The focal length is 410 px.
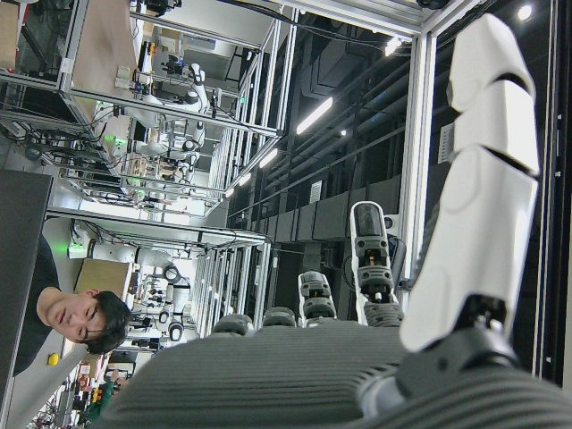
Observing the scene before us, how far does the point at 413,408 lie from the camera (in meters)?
0.140

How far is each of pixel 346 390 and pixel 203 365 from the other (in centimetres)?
6.1

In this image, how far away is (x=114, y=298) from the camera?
132.5 cm

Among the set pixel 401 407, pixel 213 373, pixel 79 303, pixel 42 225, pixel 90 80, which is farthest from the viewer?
pixel 90 80

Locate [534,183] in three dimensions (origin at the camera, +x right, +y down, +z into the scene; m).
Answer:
(0.104, -0.014, 0.173)

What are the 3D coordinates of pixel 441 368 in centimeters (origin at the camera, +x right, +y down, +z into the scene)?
(5.7, 5.6, 15.2)

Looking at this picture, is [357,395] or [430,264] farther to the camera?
[430,264]

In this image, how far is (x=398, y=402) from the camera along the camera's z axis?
0.498ft

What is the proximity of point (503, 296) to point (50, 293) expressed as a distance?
140.8 centimetres

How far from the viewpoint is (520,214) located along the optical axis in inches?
6.63

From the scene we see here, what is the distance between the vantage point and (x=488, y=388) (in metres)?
0.135

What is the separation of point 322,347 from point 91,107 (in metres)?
2.859

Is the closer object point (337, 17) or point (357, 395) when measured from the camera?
point (357, 395)

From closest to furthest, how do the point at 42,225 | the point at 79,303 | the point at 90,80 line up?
the point at 42,225, the point at 79,303, the point at 90,80

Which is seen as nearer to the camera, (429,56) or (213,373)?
(213,373)

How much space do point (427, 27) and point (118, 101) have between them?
1924mm

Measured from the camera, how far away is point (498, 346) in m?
0.150

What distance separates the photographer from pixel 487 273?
0.163 meters

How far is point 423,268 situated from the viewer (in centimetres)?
18.6

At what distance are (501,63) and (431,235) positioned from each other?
85 millimetres

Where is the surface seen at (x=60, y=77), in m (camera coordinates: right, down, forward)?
(-1.170, -0.723, 2.130)

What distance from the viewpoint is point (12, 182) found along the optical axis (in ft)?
2.202

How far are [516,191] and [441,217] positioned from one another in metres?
0.032
